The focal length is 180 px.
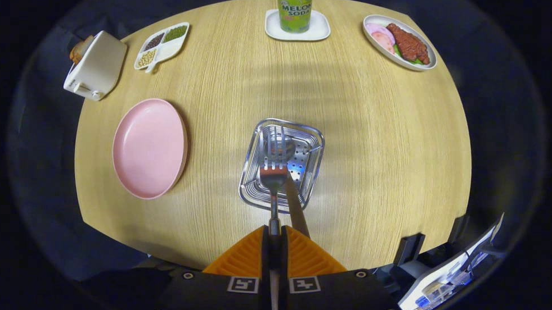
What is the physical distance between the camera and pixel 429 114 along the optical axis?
0.259 meters

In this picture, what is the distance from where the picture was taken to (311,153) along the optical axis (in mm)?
273

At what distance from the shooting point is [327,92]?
0.930 feet

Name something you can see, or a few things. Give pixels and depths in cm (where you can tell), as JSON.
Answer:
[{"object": "pink plate", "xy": [150, 147], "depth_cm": 29.7}, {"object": "divided bean dish", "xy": [161, 45], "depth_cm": 31.3}, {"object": "spoon", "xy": [295, 206]}, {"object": "square wire cutlery holder", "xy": [317, 141]}, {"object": "white toaster", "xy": [95, 66]}, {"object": "metal fork", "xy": [273, 176]}]

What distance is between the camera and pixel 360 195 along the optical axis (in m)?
0.263

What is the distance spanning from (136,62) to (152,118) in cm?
23.0

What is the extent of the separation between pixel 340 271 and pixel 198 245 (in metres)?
0.299

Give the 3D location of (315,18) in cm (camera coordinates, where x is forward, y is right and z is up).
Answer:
(29.4, 8.9, 35.0)

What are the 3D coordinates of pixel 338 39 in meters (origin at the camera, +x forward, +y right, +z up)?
(0.291, 0.128, 0.272)

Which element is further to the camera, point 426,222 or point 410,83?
point 410,83

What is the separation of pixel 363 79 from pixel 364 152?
0.153 metres

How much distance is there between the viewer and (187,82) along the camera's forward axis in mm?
310

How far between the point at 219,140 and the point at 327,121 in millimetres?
177

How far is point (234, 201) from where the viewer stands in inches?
11.06

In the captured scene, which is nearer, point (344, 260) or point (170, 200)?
point (344, 260)

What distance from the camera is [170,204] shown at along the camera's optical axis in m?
0.292

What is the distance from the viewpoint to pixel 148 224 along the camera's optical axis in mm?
295
